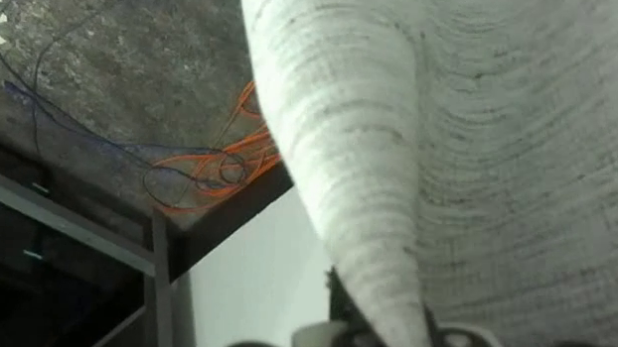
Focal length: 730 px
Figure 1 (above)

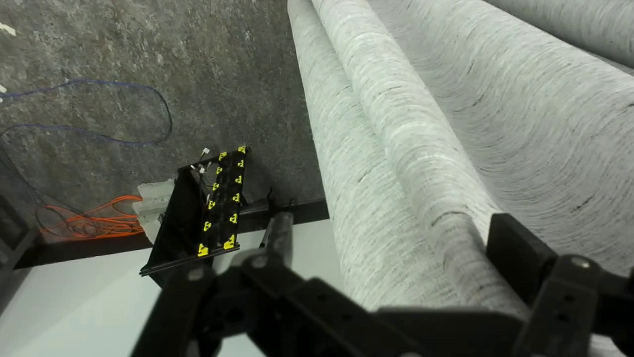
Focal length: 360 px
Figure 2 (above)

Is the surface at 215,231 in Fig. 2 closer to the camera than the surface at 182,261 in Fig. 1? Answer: yes
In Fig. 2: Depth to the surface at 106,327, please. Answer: 5.1 ft
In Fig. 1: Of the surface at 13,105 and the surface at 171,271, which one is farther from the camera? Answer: the surface at 171,271
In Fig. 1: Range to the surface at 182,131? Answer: 6.6 ft
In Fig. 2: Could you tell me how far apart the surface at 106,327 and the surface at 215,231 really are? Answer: 2.4 ft
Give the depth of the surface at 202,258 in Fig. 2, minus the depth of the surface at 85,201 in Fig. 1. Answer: -2.7 ft
